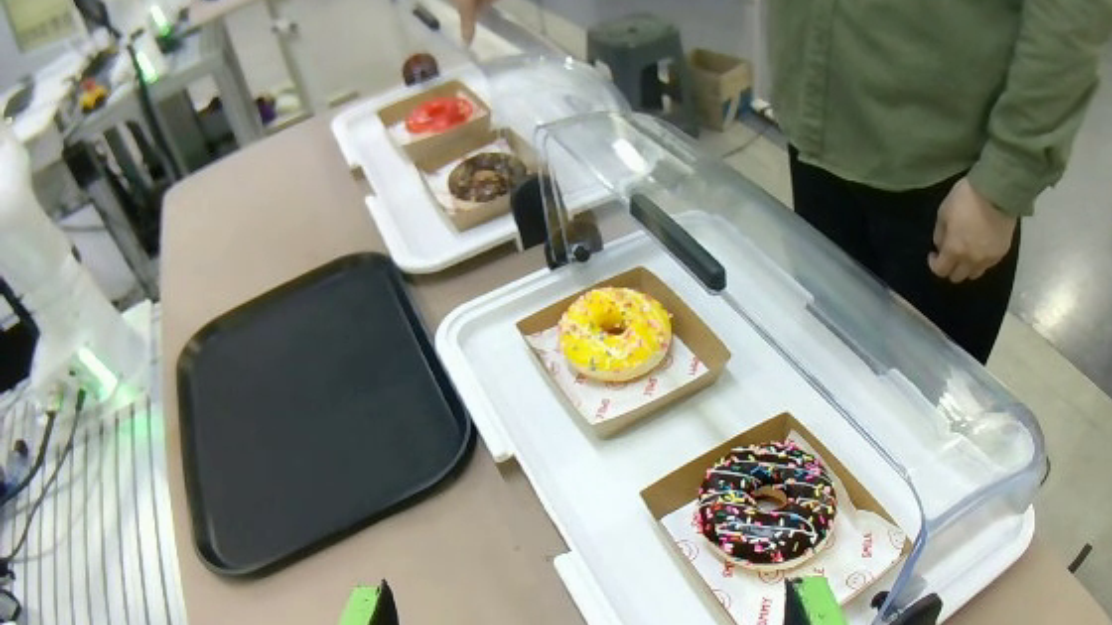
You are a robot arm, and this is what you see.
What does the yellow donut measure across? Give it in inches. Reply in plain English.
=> The yellow donut measures 3.6 inches across.
